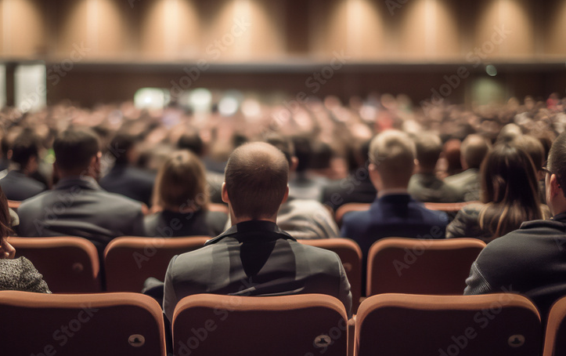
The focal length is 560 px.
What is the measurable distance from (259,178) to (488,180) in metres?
1.48

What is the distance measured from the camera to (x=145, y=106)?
53.7 feet

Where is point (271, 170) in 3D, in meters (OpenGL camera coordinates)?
(-0.04, 0.03, -1.93)

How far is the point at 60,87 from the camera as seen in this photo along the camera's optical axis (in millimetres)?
15949

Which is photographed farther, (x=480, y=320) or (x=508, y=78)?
(x=508, y=78)

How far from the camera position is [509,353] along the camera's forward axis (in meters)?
1.55

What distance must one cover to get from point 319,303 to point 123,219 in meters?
1.91

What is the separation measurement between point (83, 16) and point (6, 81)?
2.86m

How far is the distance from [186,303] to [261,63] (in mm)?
14100

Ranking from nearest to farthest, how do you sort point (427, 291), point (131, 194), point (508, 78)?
point (427, 291), point (131, 194), point (508, 78)

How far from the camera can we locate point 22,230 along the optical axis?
3007mm

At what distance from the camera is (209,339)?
1.49 m

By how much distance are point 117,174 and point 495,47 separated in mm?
13196

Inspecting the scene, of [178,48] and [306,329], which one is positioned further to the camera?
[178,48]

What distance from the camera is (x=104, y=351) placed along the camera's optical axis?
1.50 m

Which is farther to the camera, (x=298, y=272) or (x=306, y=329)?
(x=298, y=272)

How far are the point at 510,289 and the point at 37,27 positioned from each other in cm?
1536

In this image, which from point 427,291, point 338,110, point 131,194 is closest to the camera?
point 427,291

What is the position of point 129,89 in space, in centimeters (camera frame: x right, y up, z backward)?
(-461, 266, -1659)

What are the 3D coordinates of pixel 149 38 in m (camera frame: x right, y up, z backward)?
(-3.58, 3.75, -14.96)

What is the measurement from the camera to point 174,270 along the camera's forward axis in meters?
1.76

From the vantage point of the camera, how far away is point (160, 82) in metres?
16.6

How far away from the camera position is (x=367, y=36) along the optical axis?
15312 millimetres
